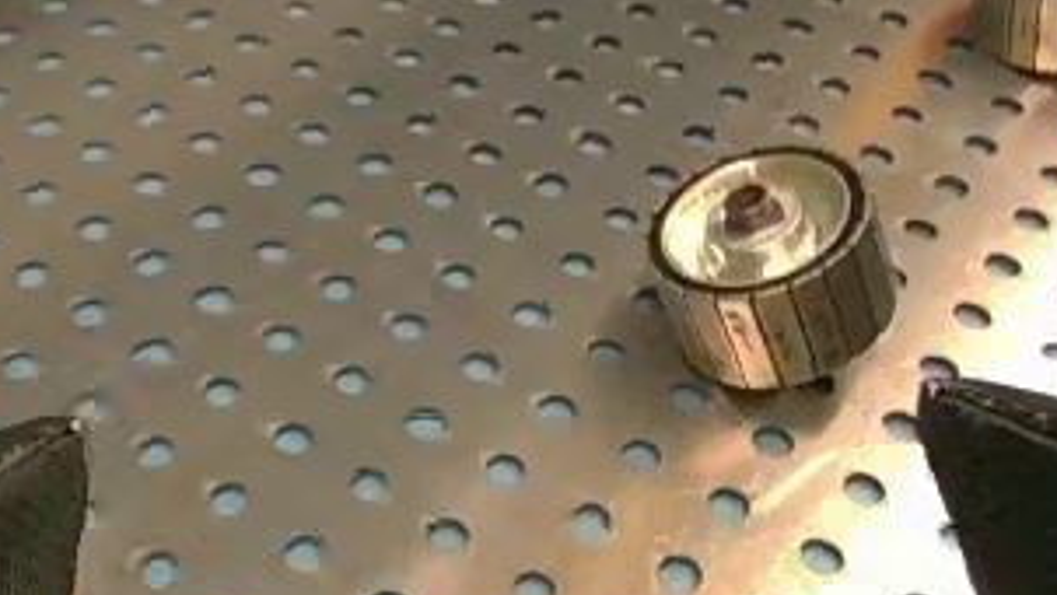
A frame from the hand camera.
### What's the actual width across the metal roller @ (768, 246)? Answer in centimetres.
3.7

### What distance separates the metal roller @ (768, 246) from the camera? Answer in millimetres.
232

